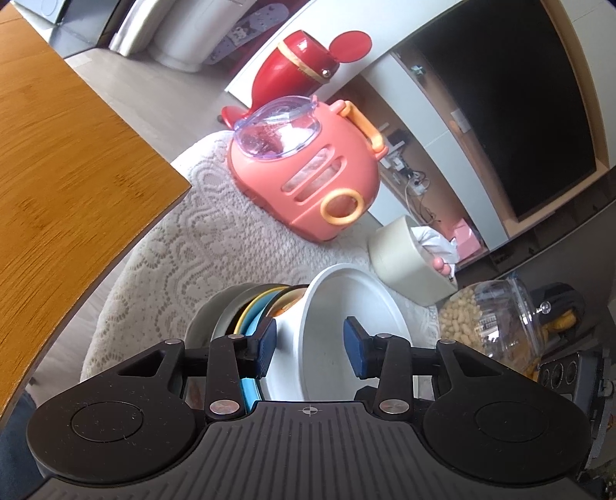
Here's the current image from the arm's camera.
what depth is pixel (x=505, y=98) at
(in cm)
128.6 cm.

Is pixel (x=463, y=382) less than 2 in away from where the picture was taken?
No.

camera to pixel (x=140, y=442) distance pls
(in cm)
4.3 cm.

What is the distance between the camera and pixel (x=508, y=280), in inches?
22.2 in.

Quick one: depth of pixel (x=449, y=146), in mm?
1489 mm.

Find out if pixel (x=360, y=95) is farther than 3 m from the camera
No.

